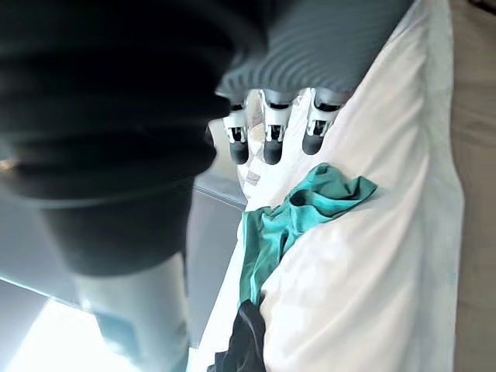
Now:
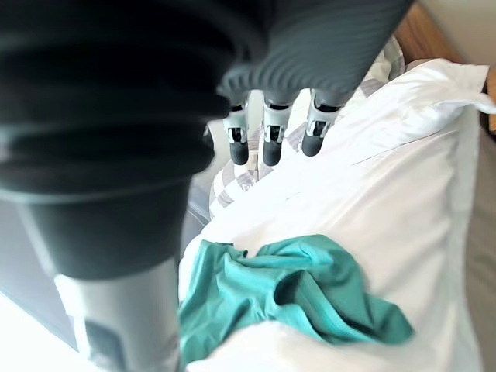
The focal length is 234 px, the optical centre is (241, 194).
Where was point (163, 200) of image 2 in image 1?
on the gripper
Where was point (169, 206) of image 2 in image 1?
on the gripper
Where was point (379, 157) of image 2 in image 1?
hidden
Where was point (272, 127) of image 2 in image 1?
on the gripper
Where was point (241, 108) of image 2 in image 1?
on the gripper
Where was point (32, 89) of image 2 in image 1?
on the gripper
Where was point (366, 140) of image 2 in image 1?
hidden
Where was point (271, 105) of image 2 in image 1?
on the gripper
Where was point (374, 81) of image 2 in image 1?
hidden
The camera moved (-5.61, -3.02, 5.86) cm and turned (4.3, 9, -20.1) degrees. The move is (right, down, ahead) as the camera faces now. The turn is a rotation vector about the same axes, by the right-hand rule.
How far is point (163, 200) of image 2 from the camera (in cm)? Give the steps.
Same point in image 1: it moves with the camera, so can't triangulate
Depth by eye ≈ 5.9 cm
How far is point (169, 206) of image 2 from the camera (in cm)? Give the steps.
Same point in image 1: it moves with the camera, so can't triangulate
Depth by eye ≈ 6.0 cm
